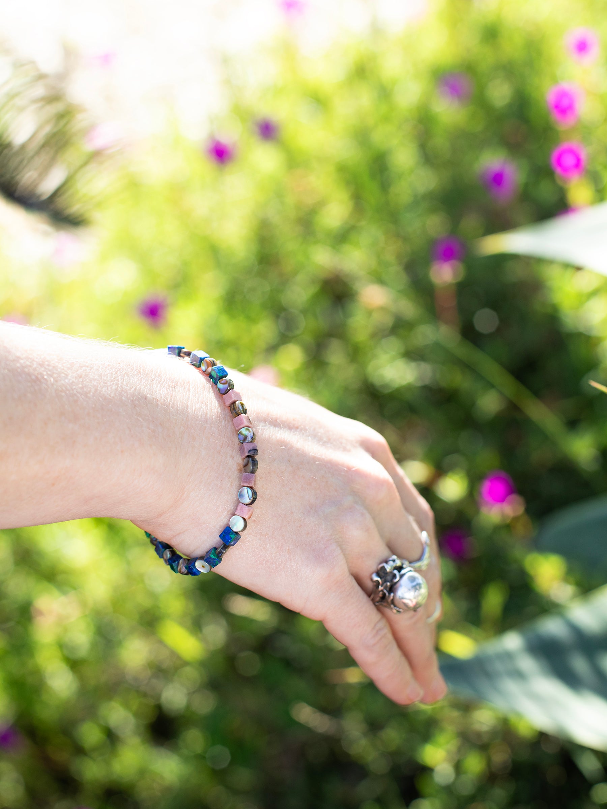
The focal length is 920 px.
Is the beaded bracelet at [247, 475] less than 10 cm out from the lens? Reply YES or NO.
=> NO
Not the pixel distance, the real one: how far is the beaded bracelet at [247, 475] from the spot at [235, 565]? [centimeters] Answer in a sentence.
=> The distance of the beaded bracelet at [247, 475] from the spot at [235, 565] is about 2.7 cm.
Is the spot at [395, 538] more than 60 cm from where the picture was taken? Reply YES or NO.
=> NO
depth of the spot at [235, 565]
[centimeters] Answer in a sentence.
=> The z-distance from the camera to the spot at [235, 565] is 26.0 cm.
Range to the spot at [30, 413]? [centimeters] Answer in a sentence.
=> The distance from the camera to the spot at [30, 413] comes out to 23.3 cm.
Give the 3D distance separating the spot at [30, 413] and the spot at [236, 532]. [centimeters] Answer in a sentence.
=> The Euclidean distance from the spot at [30, 413] to the spot at [236, 532] measures 6.5 cm.
